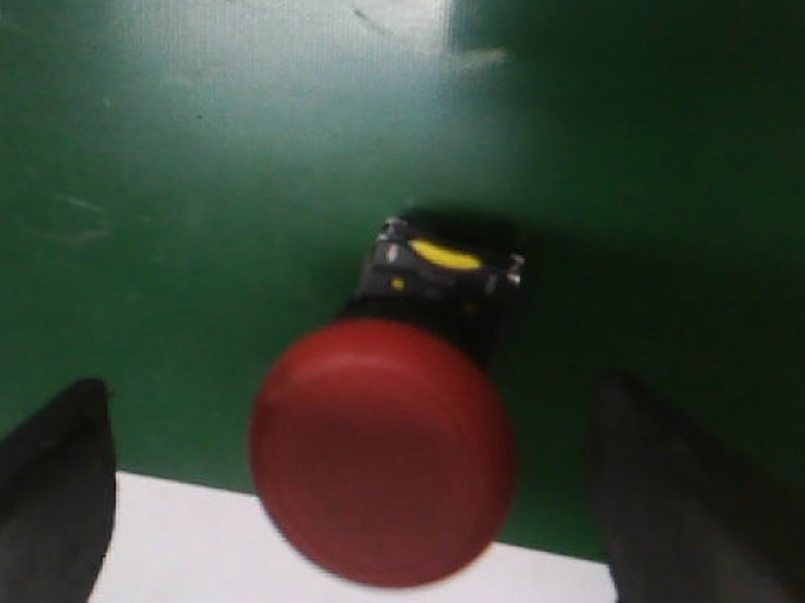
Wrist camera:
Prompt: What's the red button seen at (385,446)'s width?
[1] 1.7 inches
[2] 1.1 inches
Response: [1]

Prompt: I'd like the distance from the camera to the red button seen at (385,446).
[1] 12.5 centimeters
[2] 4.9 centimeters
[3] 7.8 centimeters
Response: [1]

